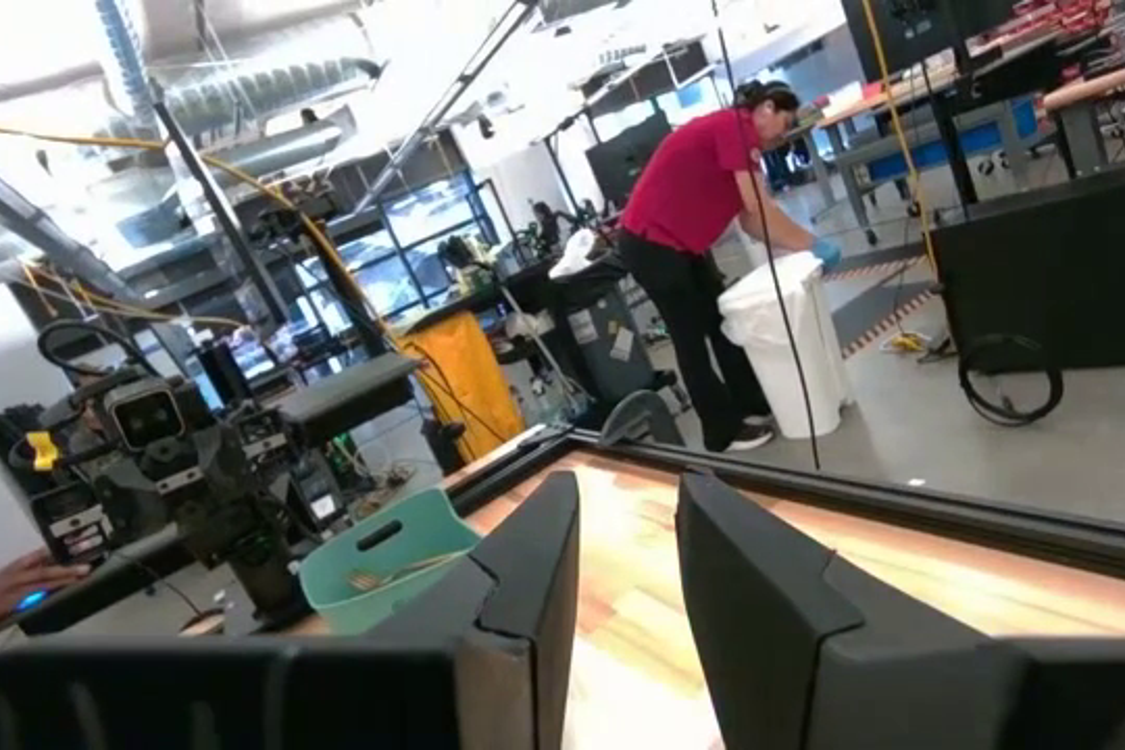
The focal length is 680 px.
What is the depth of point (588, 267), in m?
2.987
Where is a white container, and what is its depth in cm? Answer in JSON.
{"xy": [748, 303], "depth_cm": 228.2}
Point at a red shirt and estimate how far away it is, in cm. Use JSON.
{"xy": [684, 207], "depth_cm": 227.5}
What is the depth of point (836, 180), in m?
4.583
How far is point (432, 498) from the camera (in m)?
0.658
